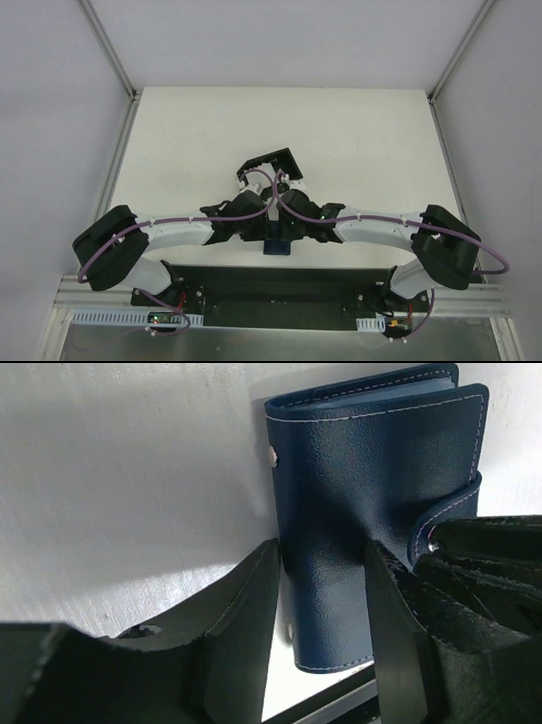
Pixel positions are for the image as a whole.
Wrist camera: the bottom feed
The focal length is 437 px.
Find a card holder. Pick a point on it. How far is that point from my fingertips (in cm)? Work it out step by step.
Where the fingertips would meet: at (319, 549), depth ≈ 14.9 cm
Card holder: at (377, 470), depth ≈ 13.8 cm
Ahead = object depth - fingertip depth = 13.8 - 14.9 = -1.1 cm
Right of the fingertips ≈ 1.8 cm
Down from the fingertips ≈ -2.6 cm
Total distance = √(ahead² + right² + down²) = √((-1.1)² + 1.8² + (-2.6)²) = 3.3 cm
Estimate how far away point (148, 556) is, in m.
0.130
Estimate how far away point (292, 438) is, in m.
0.126
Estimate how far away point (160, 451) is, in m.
0.119
